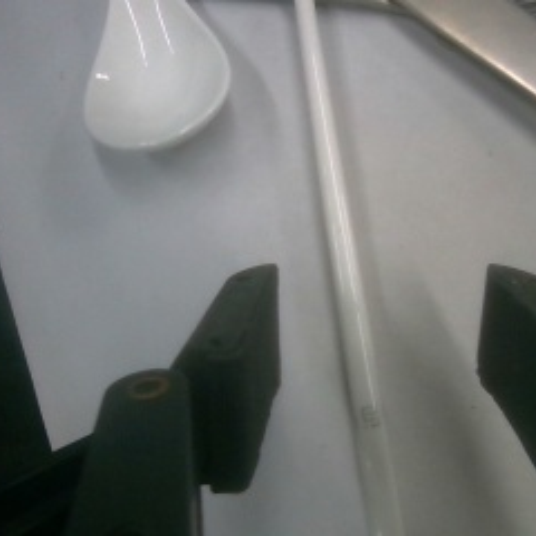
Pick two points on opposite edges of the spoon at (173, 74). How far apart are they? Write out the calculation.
True size ≈ 3.9 cm
Edge pixels: (92, 74), (228, 74)
Size in the image = 228 - 92 = 136 px
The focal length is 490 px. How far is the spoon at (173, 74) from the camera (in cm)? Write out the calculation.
Distance from the camera = focal length × true size / size in the image = 490 × 3.9 / 136 = 14.1 cm
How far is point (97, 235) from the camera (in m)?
0.143
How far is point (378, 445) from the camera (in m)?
0.123
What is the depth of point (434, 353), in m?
0.128
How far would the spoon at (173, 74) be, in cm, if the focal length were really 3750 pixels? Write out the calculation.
Distance from the camera = focal length × true size / size in the image = 3750 × 3.9 / 136 = 107.5 cm
